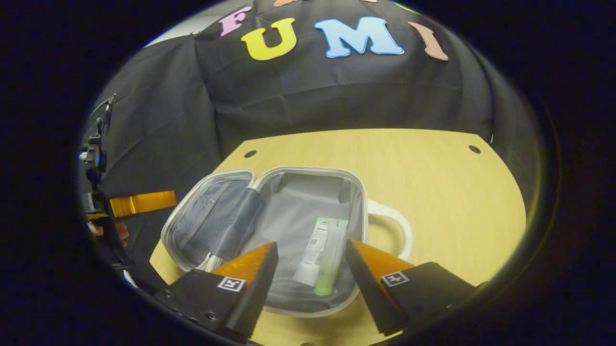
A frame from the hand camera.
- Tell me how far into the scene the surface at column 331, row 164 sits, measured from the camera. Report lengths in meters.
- Roughly 0.427 m
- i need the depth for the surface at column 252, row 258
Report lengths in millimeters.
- Roughly 112 mm
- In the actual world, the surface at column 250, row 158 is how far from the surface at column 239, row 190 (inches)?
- Roughly 11.6 in
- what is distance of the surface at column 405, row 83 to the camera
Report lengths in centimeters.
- Roughly 41.8 cm
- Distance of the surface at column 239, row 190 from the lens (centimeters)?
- Roughly 33.3 cm
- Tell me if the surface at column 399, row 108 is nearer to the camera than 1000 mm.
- Yes
